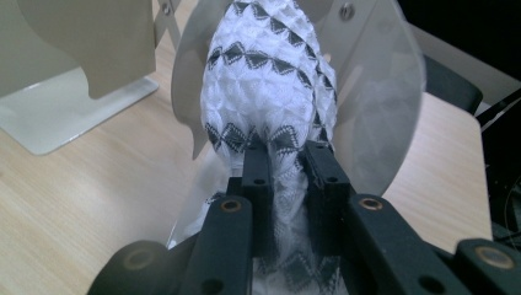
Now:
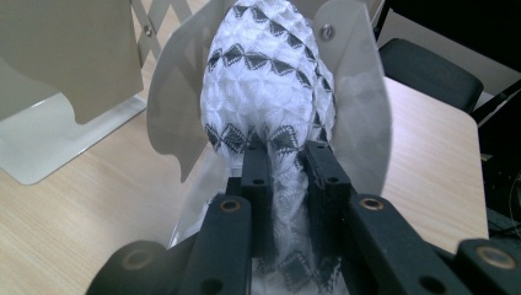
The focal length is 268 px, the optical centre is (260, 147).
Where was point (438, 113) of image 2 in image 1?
[442, 112]
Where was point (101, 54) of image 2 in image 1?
[119, 29]
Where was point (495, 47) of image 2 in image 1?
[497, 55]
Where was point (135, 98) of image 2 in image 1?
[146, 80]
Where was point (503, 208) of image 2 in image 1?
[498, 218]
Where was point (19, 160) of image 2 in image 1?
[30, 131]
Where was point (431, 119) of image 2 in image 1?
[436, 117]
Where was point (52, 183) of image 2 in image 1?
[62, 155]
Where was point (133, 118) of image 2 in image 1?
[143, 99]
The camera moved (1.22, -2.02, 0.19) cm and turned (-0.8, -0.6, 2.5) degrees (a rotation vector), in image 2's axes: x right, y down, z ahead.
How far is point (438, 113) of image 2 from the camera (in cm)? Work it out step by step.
In image 1: (442, 112)
Lens distortion: small
Without the rotation = (442, 112) rotated by (0.8, 0.6, -2.5) degrees = (445, 100)
Shift in y = 100 - 113 = -13 px
Pixels from centre = 100 - 147 = -47 px
Depth = (focal length · move down - pixels from centre · move ahead) / shift = (268 · (-2.02) - (-47) · 0.19) / (-13) = (-541.36 - (-8.93)) / (-13) = -532.43 / (-13) = 41.0 cm
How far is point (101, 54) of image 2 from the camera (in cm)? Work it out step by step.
In image 1: (119, 29)
Lens distortion: small
Without the rotation = (119, 29) rotated by (0.8, 0.6, -2.5) degrees = (117, 31)
Shift in y = 31 - 54 = -23 px
Pixels from centre = 31 - 147 = -116 px
Depth = (focal length · move down - pixels from centre · move ahead) / shift = (268 · (-2.02) - (-116) · 0.19) / (-23) = (-541.36 - (-22.04)) / (-23) = -519.32 / (-23) = 22.6 cm
